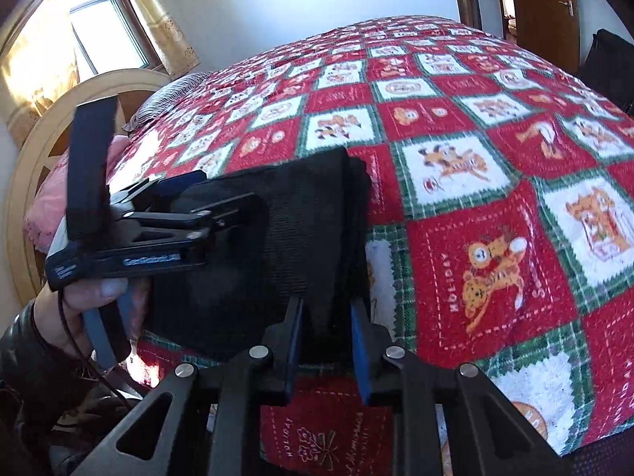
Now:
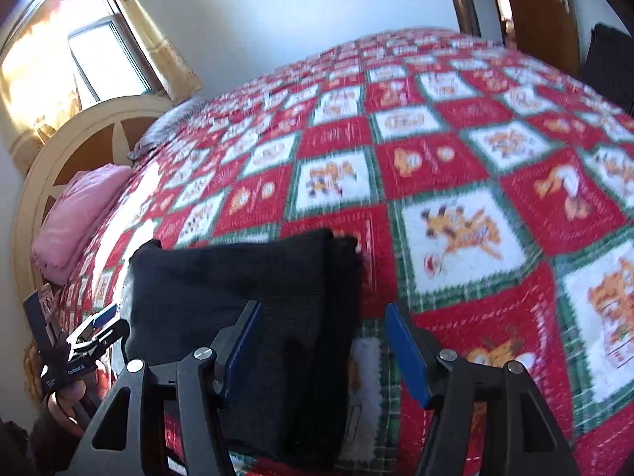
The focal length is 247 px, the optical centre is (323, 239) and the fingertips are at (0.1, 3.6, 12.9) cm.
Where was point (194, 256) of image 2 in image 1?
[221, 182]
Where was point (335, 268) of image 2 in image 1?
[353, 176]
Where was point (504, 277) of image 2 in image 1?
[493, 192]
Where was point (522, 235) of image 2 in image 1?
[506, 167]
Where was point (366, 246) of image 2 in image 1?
[372, 172]
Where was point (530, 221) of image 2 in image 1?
[512, 157]
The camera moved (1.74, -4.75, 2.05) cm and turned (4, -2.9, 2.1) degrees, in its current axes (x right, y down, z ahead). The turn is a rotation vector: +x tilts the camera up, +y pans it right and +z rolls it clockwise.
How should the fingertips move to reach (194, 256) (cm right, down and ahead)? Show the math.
In image 1: (221, 182)
Lens distortion: too large to triangulate
Depth ≈ 18.1 cm
Right of the camera ≈ -10.5 cm
Down from the camera ≈ 1.4 cm
From the fingertips = (right, down, depth) - fingertips = (-10.5, 1.4, 18.1) - (0.1, 3.6, 12.9) = (-10.6, -2.2, 5.2) cm
Between the fingers? no
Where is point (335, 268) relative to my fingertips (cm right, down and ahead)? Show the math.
In image 1: (353, 176)
Lens distortion: small
Without the rotation = (353, 176) rotated by (-4, 2.9, -2.1) degrees = (363, 192)
Disparity in y = 192 - 268 = -76 px
Pixels from centre = 192 - 239 = -47 px
Depth = (focal length · move down - pixels from centre · move ahead) / disparity = (247 · (-4.75) - (-47) · 2.05) / (-76) = (-1173.25 - (-96.35)) / (-76) = -1076.9 / (-76) = 14.2 cm
Right of the camera = (x - centre x) · depth / focal length = (335 - 323) · 14.2 / 247 = 0.7 cm
Down from the camera = (y - centre y) · depth / focal length = (268 - 239) · 14.2 / 247 = 1.7 cm
From the fingertips = (right, down, depth) - fingertips = (0.7, 1.7, 14.2) - (0.1, 3.6, 12.9) = (0.6, -1.9, 1.3) cm
Between the fingers? no
